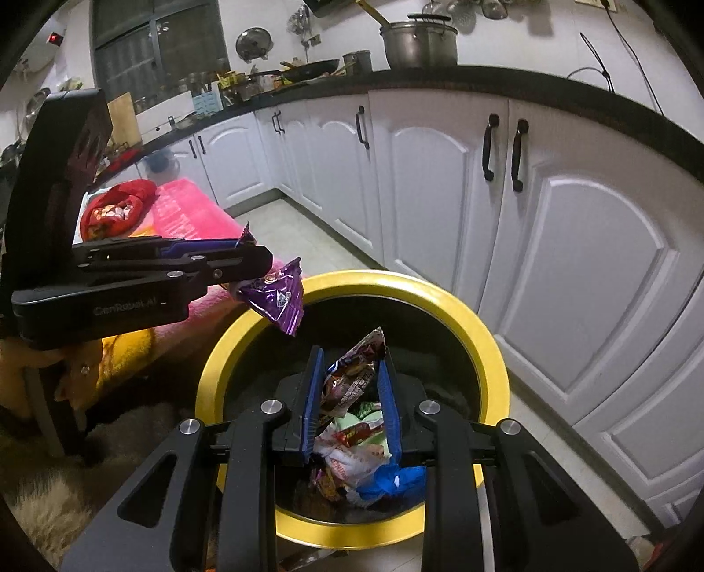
Prompt: Tell me the distance from the camera to pixel x=379, y=281. (Unit: millimetres) Tell me briefly.
Response: Close to 291 millimeters.

Prompt: Where along the depth axis is pixel x=360, y=427, counting from the camera, in millimetres? Tell me briefly.
Response: Looks like 309 millimeters.

Prompt: Pixel x=559, y=352 is how far from the camera, in millimetres? Tell me briefly.
Response: Close to 417 millimeters.

Prompt: Along the viewing direction, how far away is pixel x=492, y=236, in millimetres? Answer in a sentence.
Response: It's about 478 millimeters away.

Prompt: Find the distance between pixel x=358, y=197 and the camera. (Unit: millimetres) Tell me briefly.
Response: Approximately 870 millimeters.

Prompt: Camera distance of pixel x=313, y=235, in millimetres? Tell me briefly.
Response: Estimated at 1373 millimeters.

